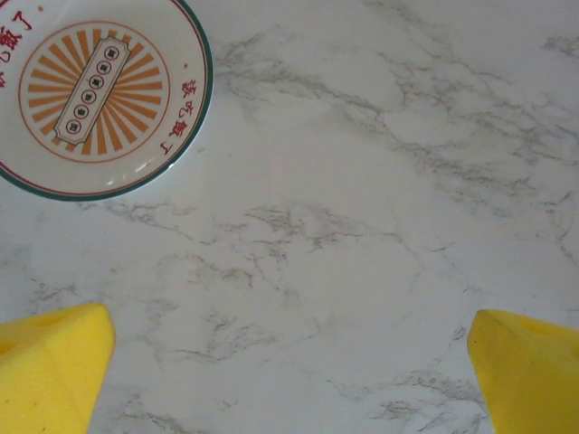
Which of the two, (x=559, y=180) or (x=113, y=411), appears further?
(x=559, y=180)

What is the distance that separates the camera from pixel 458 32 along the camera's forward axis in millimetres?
319

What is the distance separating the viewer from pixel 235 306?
28.6 centimetres

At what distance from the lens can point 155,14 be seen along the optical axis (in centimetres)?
30.6

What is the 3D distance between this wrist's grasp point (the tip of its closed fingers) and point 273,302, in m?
0.197

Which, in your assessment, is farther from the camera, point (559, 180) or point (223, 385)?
point (559, 180)

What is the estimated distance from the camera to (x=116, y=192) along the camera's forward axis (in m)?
0.270

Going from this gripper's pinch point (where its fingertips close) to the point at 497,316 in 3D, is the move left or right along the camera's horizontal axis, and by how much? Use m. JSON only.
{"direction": "right", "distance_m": 0.050}

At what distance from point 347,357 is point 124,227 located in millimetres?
211

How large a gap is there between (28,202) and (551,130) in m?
0.454

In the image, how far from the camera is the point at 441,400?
284 mm

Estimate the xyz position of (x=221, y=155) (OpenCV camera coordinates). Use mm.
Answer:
(-57, -51, 299)

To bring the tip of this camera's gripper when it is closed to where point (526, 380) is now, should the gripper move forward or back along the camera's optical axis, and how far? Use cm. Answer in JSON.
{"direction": "back", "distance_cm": 2.1}

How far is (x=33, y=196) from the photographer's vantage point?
0.290 m

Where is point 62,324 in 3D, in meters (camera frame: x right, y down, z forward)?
(-0.050, 0.024, 0.078)

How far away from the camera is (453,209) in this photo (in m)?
0.301

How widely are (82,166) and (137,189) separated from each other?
1.84 inches

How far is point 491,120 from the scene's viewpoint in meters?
0.311

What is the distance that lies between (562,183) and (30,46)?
47.5cm

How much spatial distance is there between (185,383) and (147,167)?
174mm

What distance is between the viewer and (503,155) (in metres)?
0.308

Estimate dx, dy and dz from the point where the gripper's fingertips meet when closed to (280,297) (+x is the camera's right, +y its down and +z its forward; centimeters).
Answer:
(-0.8, 3.7, 19.3)

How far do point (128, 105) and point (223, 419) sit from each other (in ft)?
0.878

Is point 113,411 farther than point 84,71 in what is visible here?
No

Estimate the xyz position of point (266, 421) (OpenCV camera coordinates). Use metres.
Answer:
(-0.017, 0.163, 0.277)
